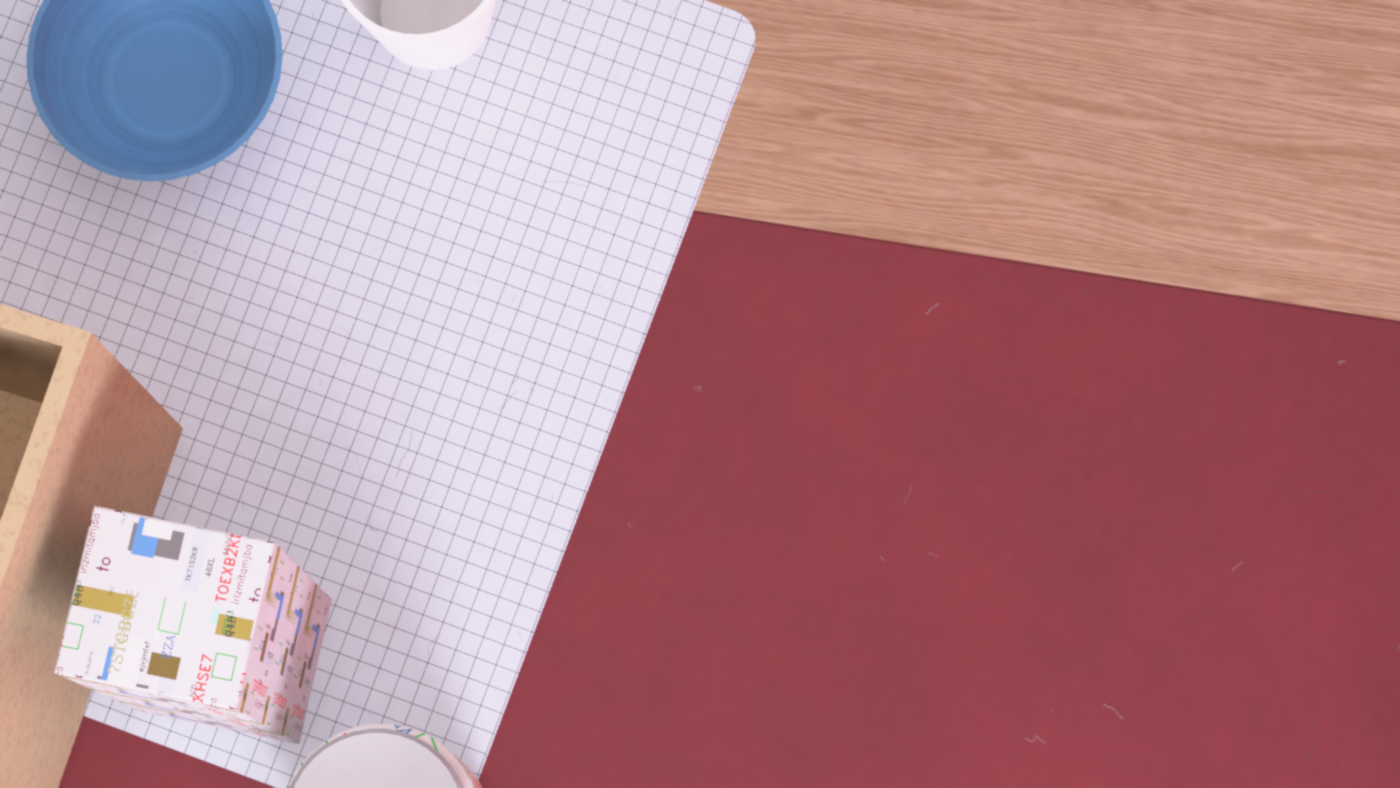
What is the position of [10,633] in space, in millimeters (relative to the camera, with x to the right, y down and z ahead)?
(-273, 95, 1213)

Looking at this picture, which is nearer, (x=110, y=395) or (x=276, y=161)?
(x=110, y=395)

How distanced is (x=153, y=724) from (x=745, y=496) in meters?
0.288

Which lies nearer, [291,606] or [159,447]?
[291,606]

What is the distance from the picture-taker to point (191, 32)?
1.441 meters

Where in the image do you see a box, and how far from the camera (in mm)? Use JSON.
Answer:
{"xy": [194, 625], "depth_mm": 1197}

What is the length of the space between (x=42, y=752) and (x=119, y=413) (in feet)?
0.528

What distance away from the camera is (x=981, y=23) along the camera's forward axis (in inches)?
95.60

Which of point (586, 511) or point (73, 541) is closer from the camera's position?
point (73, 541)

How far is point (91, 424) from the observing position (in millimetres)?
1239

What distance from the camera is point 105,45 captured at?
143.7 centimetres

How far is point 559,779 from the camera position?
138.4 cm

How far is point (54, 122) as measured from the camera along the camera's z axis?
1400 millimetres

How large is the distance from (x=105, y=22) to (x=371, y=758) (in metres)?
0.390

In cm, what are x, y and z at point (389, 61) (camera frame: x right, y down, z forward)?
(-14.6, -15.6, 144.3)

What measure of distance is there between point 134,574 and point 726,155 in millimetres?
1258

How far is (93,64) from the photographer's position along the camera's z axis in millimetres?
1434

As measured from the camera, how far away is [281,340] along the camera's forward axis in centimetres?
141.8
